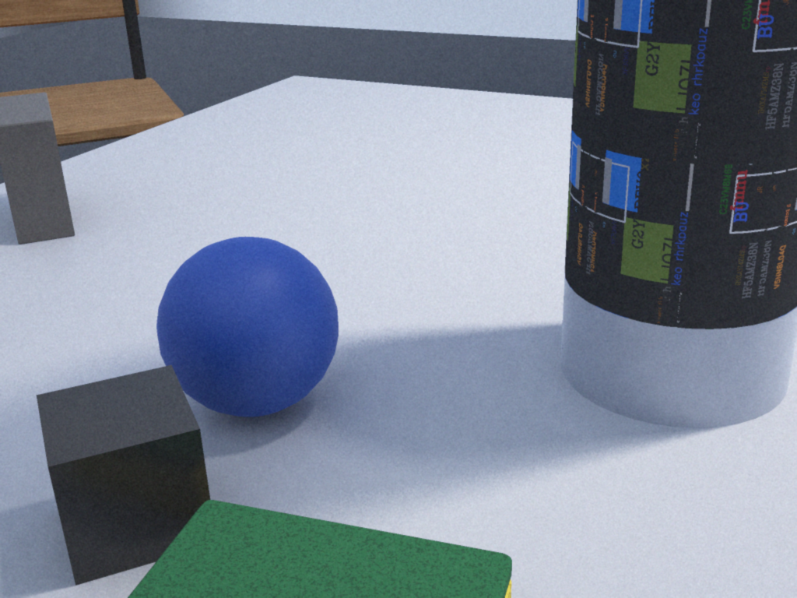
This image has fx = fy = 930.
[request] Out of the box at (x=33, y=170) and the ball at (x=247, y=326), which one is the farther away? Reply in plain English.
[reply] The box, by depth.
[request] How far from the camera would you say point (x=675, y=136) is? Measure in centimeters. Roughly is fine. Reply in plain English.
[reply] 29 centimetres.
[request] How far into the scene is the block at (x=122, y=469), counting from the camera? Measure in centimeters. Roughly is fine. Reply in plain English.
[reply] 26 centimetres or so.
